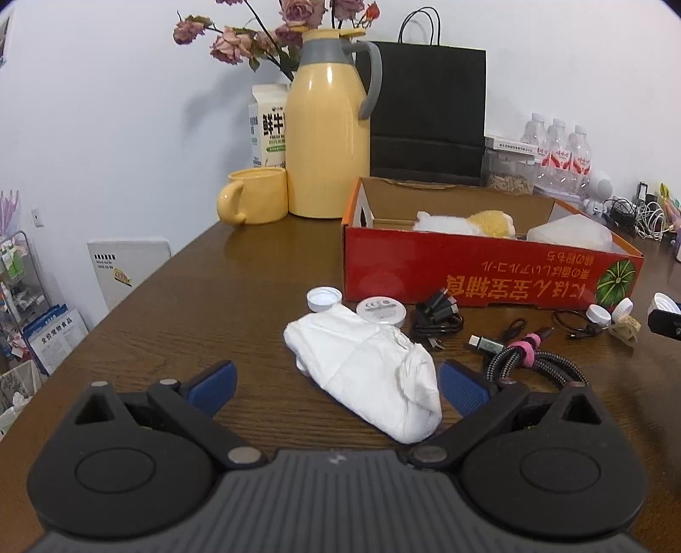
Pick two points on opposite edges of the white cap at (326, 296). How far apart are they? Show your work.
Actual size ~ 3.2 cm
Edges: (307, 303), (341, 292)
Apparent size = sqrt((341 - 307)**2 + (303 - 292)**2) = 36 px
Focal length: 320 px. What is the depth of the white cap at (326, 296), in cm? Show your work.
Depth = focal length * actual size / apparent size = 320 * 3.2 / 36 = 28.4 cm
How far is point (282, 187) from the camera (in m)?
0.482
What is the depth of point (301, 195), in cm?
48.2
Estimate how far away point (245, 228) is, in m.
0.465
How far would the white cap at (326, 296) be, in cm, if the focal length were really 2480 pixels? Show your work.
Depth = focal length * actual size / apparent size = 2480 * 3.2 / 36 = 220.4 cm
